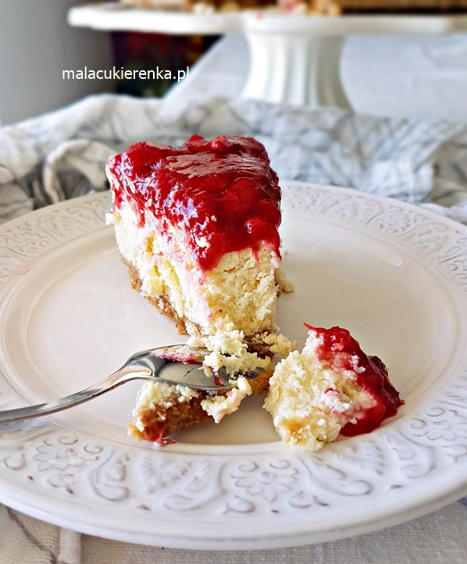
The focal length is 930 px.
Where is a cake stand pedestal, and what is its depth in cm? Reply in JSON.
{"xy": [294, 69], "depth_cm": 73.1}
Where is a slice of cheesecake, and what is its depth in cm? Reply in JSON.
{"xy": [202, 262], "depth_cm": 42.7}
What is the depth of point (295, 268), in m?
0.498
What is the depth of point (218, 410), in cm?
39.1
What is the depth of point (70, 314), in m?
0.463
